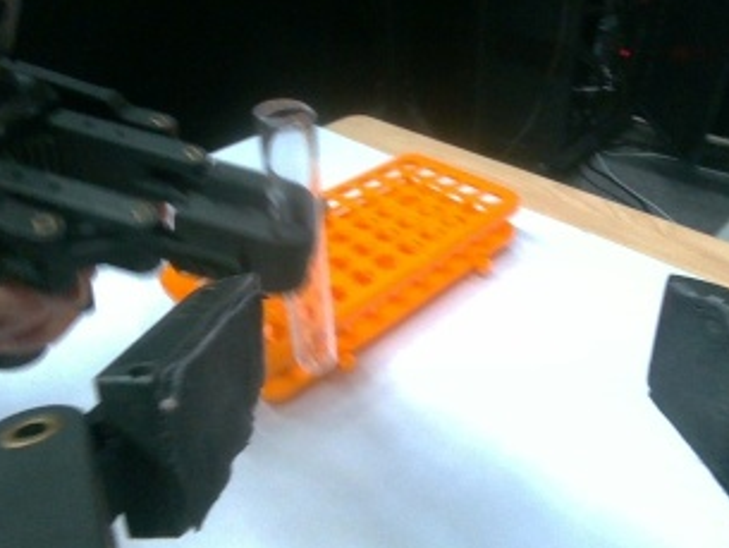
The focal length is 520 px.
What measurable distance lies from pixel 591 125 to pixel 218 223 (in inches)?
76.14

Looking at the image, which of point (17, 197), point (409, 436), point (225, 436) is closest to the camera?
point (225, 436)

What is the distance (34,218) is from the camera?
5.31 inches

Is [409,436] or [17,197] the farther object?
[409,436]

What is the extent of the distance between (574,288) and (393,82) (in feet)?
4.616

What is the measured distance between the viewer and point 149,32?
109.4cm

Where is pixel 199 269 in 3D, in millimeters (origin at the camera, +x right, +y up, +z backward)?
(-47, 1, -154)

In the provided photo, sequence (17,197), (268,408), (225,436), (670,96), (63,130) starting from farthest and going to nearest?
(670,96) → (268,408) → (63,130) → (17,197) → (225,436)

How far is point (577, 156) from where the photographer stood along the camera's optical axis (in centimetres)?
174.8

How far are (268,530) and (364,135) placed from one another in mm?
505

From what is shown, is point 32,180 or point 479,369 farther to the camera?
point 479,369

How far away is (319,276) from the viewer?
0.553 feet

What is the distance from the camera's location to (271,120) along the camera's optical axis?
144mm

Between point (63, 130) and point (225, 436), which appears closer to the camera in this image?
point (225, 436)

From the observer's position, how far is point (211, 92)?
1.260m

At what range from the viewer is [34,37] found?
942 mm

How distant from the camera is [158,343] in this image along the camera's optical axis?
0.236 feet

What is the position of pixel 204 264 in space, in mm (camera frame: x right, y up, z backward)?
(-45, 3, -153)

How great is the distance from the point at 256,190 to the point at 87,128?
5.7cm

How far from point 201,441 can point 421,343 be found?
0.918 ft

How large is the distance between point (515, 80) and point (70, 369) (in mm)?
1441

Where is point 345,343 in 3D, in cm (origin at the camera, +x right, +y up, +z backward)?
(-1.1, -4.3, -32.1)

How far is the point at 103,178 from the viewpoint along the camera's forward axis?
0.172 meters
